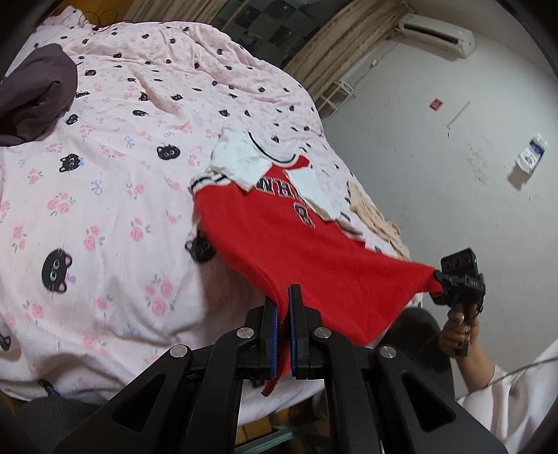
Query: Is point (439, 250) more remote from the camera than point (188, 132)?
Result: yes
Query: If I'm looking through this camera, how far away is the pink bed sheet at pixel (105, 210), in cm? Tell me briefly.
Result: Looks like 13.3 cm.
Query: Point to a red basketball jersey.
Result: (314, 258)
